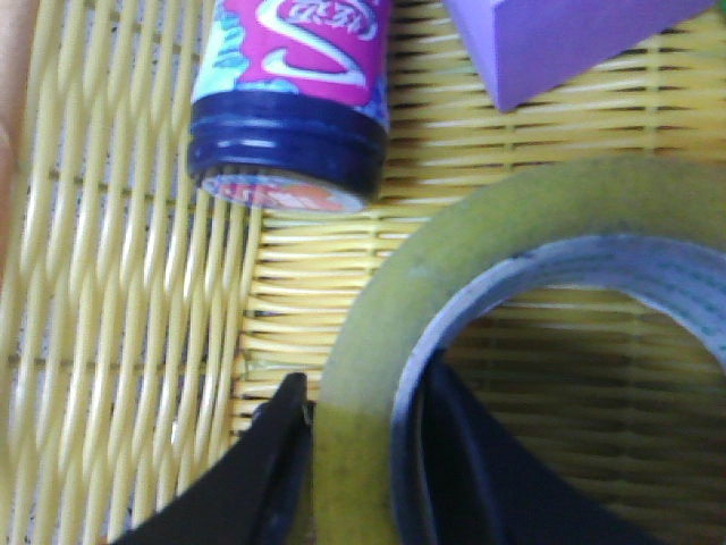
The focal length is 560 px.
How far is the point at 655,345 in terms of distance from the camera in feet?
0.460

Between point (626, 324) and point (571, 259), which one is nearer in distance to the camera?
point (571, 259)

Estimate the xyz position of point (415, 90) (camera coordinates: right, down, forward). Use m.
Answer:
(0.016, -0.049, 0.164)

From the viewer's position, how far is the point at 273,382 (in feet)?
0.523

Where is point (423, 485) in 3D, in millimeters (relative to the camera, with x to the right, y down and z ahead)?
(11, 40, 100)

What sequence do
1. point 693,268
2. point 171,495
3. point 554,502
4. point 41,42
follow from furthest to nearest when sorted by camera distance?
point 171,495, point 41,42, point 693,268, point 554,502

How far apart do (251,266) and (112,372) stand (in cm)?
4.6

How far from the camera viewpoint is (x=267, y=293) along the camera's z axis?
16.4 cm

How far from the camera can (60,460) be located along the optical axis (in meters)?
0.134

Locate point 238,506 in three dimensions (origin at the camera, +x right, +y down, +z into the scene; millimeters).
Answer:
(-15, 31, 70)

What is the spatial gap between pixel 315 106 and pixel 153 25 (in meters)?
0.057

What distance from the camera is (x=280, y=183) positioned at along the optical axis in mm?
126

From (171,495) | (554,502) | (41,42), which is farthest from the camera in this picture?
(171,495)

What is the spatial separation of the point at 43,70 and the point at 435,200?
0.334 feet

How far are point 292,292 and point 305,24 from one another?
73 mm

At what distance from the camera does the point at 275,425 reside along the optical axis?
9.0 cm

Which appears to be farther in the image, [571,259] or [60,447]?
[60,447]

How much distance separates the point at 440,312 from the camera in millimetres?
97

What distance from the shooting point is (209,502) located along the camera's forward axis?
0.071 m

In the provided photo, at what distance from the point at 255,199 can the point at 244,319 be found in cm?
4.0

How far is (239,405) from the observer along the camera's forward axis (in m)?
0.161

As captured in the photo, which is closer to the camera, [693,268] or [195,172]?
[693,268]

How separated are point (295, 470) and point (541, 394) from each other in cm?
8.0
